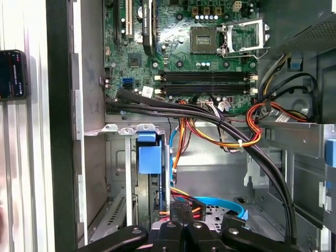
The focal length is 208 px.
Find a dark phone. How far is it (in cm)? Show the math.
Location: (11, 74)
Endpoints: (13, 49), (13, 99)
Size in the image = 99 - 49 = 50 px
Real size ≈ 8.0 cm
Distance = focal length * real size / size in the image = 208 * 8.0 / 50 = 33.3 cm
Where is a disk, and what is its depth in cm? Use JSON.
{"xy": [149, 153], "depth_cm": 19.7}
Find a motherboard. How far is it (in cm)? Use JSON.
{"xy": [184, 52], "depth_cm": 33.2}
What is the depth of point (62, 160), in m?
0.179
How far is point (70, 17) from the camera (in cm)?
17.7
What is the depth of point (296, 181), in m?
0.241
